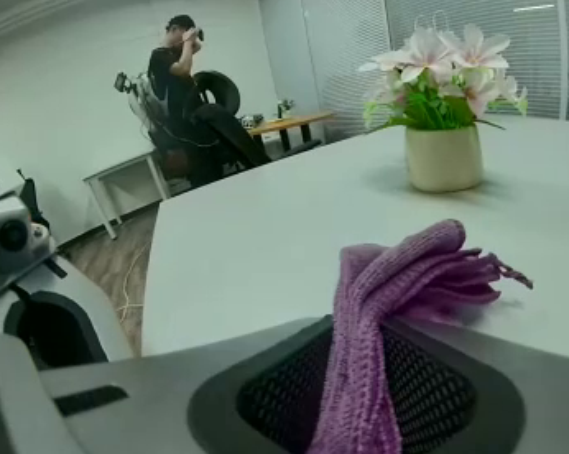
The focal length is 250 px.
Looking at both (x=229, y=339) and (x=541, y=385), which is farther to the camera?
(x=229, y=339)

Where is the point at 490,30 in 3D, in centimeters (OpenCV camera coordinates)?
(96.4, -100.0, 72.7)

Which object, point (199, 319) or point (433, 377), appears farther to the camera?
point (199, 319)

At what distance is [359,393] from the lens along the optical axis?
8.5 cm

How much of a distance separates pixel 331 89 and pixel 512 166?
2293 mm

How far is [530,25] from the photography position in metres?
0.54

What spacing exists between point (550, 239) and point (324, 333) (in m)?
0.21

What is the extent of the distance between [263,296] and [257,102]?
140.80 inches

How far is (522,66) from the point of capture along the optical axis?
26.60 inches

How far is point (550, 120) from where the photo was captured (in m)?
0.42

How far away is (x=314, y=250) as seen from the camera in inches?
9.34

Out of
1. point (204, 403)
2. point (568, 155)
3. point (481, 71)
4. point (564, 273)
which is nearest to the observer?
point (204, 403)

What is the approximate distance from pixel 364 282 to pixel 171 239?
324 mm

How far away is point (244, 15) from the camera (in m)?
2.82

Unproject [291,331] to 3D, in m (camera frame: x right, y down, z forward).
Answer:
(0.003, 0.069, 0.162)

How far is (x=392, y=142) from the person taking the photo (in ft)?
1.74

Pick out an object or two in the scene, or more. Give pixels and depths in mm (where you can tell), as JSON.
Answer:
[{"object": "person", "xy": [181, 92]}, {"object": "cloth", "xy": [359, 354], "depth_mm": 90}]

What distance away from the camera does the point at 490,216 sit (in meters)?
0.19
